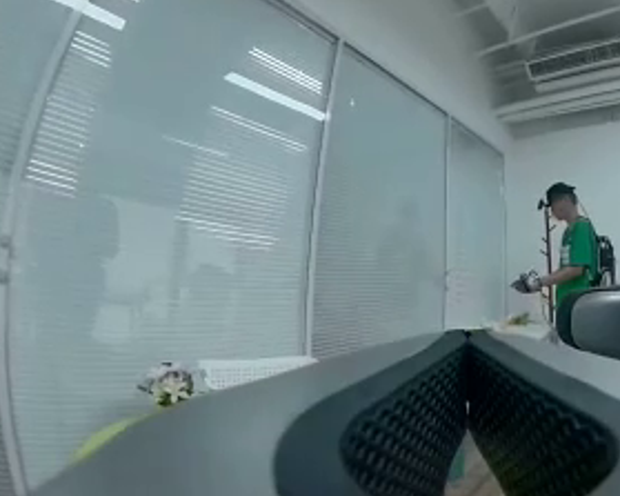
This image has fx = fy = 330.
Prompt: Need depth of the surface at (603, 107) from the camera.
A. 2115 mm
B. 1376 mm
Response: A

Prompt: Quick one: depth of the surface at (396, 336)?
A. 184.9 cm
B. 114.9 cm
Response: A

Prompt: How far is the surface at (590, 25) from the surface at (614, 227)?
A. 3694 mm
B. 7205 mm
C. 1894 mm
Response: C

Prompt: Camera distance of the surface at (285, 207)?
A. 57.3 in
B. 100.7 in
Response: A

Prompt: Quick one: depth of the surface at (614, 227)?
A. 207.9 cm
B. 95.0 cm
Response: A

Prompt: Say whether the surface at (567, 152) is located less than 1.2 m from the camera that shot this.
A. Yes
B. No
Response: B

